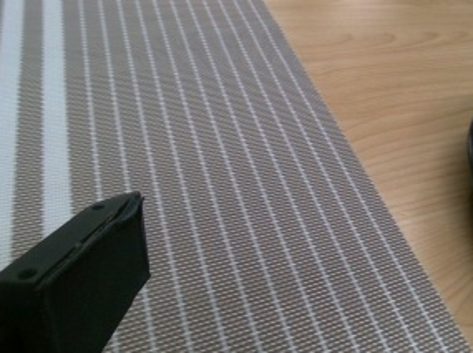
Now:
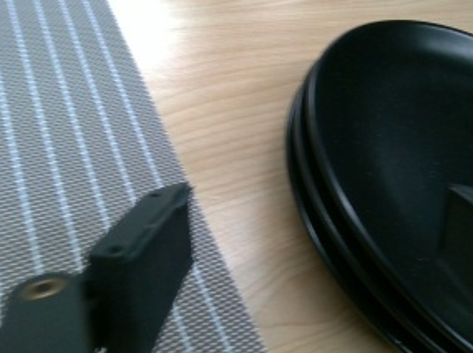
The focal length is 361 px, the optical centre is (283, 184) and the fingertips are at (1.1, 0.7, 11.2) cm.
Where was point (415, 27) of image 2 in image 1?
out of view
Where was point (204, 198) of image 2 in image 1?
[396, 212]
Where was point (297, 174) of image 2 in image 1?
out of view
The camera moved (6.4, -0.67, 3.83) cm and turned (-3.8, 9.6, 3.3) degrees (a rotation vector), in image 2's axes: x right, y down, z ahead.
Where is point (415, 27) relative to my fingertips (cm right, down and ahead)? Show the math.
Match in image 1: out of view, so can't triangulate
Depth ≈ 21.5 cm
Right of the camera ≈ 7.9 cm
Down from the camera ≈ -9.5 cm
Offset = (right, down, depth) − fingertips = (7.9, -9.5, 21.5) − (1.1, 0.7, 11.2) = (6.8, -10.2, 10.3) cm
Would closing now pinch that exact spot? no
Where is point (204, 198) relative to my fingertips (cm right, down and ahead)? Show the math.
Match in image 1: (396, 212)
Lens distortion: small
Without the rotation = (396, 212) rotated by (3.8, -9.6, -3.3) degrees = (333, 183)
Parallax in x = 333 − 204 = 129 px
Pixels from centre = 333 − 283 = 50 px
Depth = (focal length × move right − pixels from centre × move ahead) ÷ parallax = (361 × 6.4 − 50 × 3.83) ÷ 129 = (2310.4 − 191.5) ÷ 129 = 2118.9 ÷ 129 = 16.4 cm
Right of the camera = (x − centre x) × depth ÷ focal length = (204 − 283) × 16.4 ÷ 361 = -3.6 cm
Down from the camera = (y − centre y) × depth ÷ focal length = (198 − 184) × 16.4 ÷ 361 = 0.6 cm
Offset = (right, down, depth) − fingertips = (-3.6, 0.6, 16.4) − (1.1, 0.7, 11.2) = (-4.7, -0.1, 5.2) cm
Would closing now pinch that exact spot? no
